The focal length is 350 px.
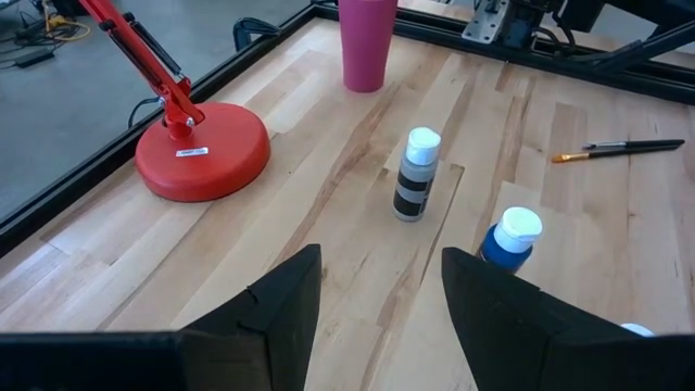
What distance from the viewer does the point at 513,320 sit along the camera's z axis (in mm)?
68

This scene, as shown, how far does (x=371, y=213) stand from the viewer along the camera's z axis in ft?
1.208

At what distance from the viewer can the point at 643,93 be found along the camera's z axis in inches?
20.57

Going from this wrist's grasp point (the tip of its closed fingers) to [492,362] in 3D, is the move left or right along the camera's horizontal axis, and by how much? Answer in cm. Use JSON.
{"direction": "right", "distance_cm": 2.1}

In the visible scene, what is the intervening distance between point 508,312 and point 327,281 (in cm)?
25.9

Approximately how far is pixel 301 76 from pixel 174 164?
0.810 ft

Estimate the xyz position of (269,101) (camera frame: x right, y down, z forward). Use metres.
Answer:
(-0.113, -0.136, 0.491)

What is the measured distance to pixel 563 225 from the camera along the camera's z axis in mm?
363

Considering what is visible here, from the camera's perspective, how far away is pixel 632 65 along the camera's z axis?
1.755 ft

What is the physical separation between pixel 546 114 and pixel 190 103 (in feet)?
1.497

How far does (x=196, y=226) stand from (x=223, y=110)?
159 millimetres

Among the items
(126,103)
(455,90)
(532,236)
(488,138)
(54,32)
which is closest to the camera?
(532,236)

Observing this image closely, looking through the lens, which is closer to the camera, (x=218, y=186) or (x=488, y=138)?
(x=218, y=186)

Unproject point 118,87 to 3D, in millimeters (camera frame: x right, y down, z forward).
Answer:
(-1300, -625, 1954)

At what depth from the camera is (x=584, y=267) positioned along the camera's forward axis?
0.331m

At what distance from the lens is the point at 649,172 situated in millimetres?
417

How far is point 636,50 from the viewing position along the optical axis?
1.631ft

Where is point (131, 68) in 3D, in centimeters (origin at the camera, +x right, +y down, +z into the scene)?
(-130.0, -77.2, 207.0)

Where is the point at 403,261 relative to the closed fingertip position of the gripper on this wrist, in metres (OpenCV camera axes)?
(0.040, 0.040, 0.223)

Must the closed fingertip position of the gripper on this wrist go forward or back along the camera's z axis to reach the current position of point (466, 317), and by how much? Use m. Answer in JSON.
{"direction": "back", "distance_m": 0.022}

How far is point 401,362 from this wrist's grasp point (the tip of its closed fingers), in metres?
0.200

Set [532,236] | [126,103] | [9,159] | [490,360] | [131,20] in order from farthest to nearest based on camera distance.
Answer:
[126,103] > [9,159] > [131,20] > [532,236] > [490,360]

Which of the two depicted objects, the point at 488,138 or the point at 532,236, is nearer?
the point at 532,236

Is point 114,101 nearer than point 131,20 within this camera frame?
No

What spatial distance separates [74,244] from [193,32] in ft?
8.218

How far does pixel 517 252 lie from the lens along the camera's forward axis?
9.76 inches

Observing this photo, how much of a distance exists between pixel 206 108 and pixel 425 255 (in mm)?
317
